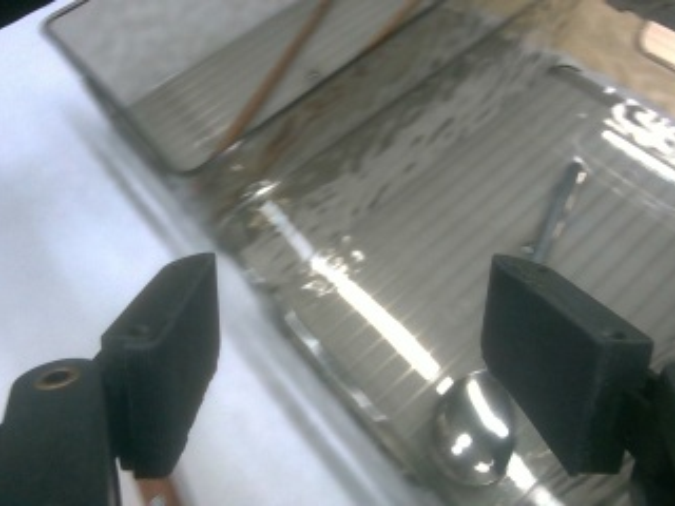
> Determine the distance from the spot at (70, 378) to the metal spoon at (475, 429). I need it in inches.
Around 7.1 inches, point to point.
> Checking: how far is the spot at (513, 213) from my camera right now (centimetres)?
26.1 centimetres, roughly.
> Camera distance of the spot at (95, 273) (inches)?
Its depth is about 10.1 inches.
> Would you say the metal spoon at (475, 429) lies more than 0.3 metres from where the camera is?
No
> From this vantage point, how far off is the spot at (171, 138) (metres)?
I'd say 0.297 metres.
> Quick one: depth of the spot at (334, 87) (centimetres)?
The camera is 21.4 centimetres from the spot at (334, 87).
